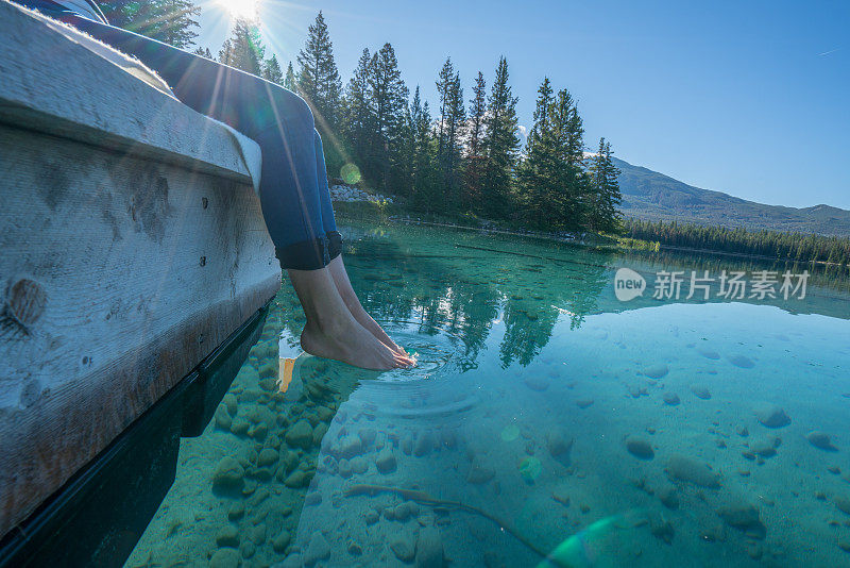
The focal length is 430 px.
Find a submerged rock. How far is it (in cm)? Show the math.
Position in the image: (692, 472)
Edges: (667, 463), (719, 483)
Size in pixels = sqrt((719 - 667)^2 + (483 - 463)^2) = 56 px
True size ≈ 29.6 cm
Distance = focal length * true size / size in pixels = 430 * 29.6 / 56 = 227.3 cm
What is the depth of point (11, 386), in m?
1.49
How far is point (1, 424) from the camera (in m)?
1.45
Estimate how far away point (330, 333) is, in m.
3.22
